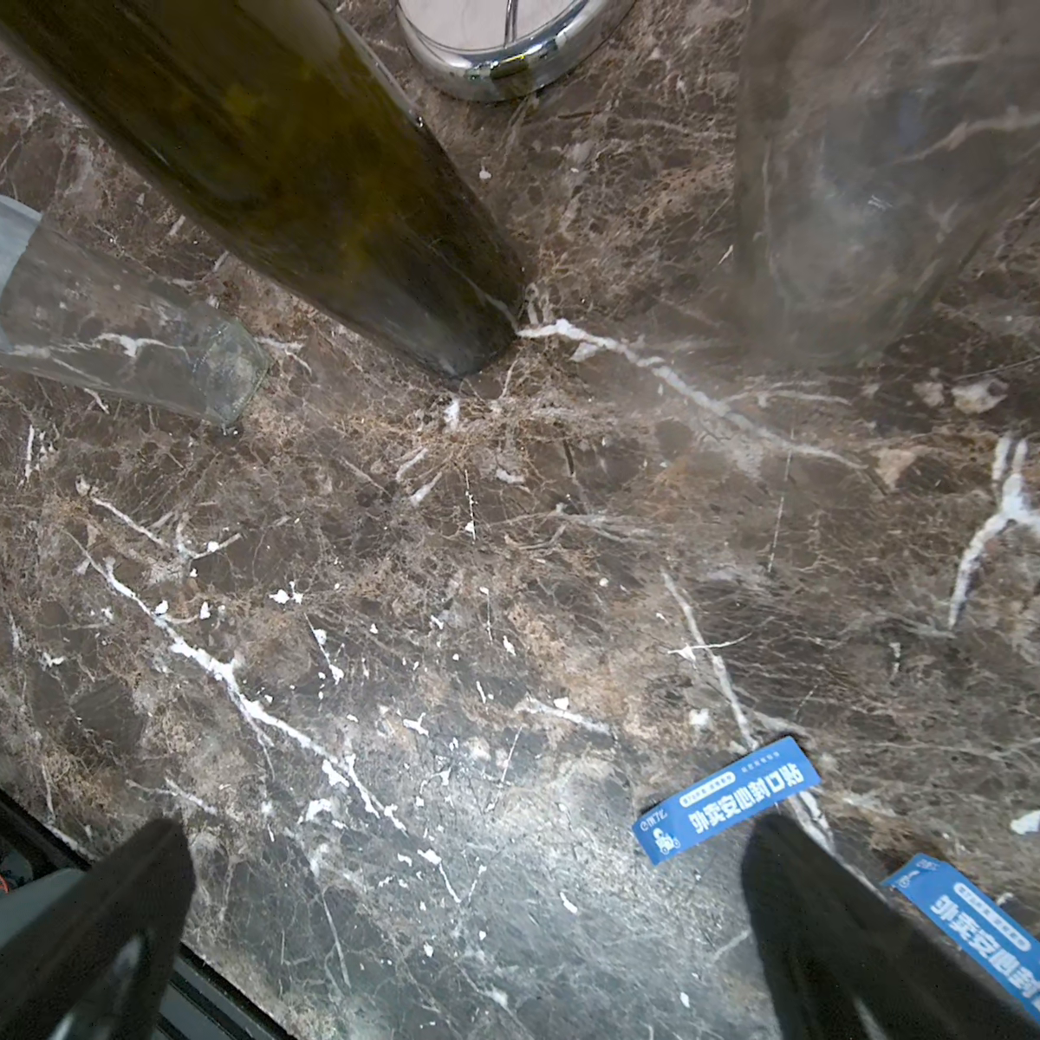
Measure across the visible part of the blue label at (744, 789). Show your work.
Real size ≈ 7.8 cm
Endpoints: (639, 841), (807, 758)
Size in the image = √((807 - 639)² + (841 - 758)²) = 187 px
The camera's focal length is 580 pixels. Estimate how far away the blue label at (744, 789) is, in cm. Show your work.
Distance from the camera = focal length · real size / size in the image = 580 · 7.8 / 187 = 24.2 cm
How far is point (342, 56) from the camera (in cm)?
15.7
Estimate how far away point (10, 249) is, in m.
0.250
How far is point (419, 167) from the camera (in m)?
0.193
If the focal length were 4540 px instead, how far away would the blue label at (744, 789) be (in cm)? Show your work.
Distance from the camera = focal length · real size / size in the image = 4540 · 7.8 / 187 = 189.4 cm
